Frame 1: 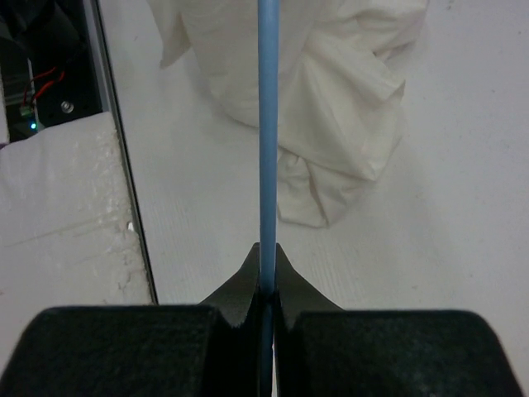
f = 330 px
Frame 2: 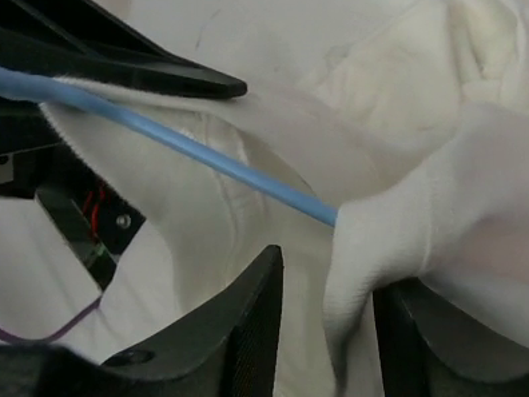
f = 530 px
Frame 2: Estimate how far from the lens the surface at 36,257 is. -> 60.7 cm
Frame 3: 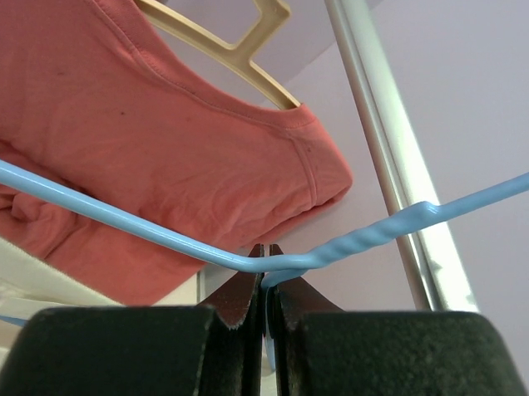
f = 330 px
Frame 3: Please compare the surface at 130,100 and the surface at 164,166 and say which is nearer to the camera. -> the surface at 130,100
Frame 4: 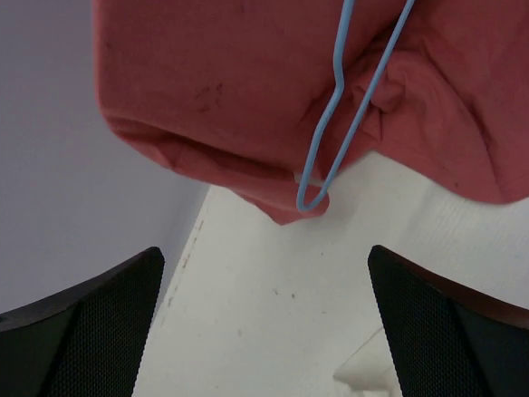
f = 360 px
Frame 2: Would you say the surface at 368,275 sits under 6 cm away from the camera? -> no
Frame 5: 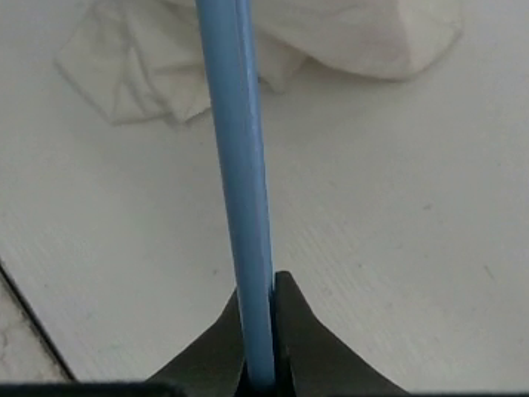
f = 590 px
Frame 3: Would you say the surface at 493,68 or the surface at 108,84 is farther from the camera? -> the surface at 493,68
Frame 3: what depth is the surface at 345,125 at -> 46.1 cm
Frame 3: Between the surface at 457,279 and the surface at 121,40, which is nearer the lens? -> the surface at 457,279
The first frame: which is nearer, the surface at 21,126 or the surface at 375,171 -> the surface at 375,171
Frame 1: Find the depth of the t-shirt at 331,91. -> 33.1 cm
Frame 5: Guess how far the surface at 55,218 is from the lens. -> 41.0 cm
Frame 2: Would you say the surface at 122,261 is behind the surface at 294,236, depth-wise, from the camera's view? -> yes
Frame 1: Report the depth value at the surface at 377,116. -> 33.0 cm
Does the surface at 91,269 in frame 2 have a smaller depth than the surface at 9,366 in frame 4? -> no
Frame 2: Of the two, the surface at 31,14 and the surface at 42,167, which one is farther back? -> the surface at 42,167
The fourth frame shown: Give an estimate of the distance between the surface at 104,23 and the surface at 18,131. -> 25.2 cm
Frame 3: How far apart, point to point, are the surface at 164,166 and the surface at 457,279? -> 32.4 cm
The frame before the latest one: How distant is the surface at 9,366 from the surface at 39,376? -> 1.0 cm
